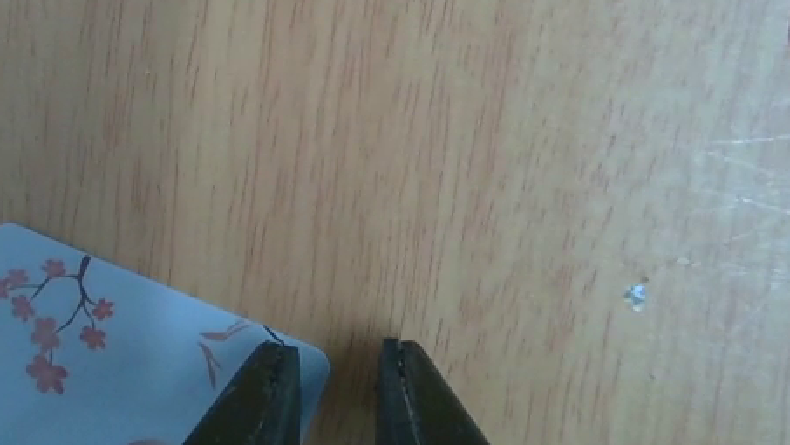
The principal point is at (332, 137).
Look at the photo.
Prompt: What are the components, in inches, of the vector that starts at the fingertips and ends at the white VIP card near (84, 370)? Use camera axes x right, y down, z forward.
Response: (-1.5, 0.0, 0.3)

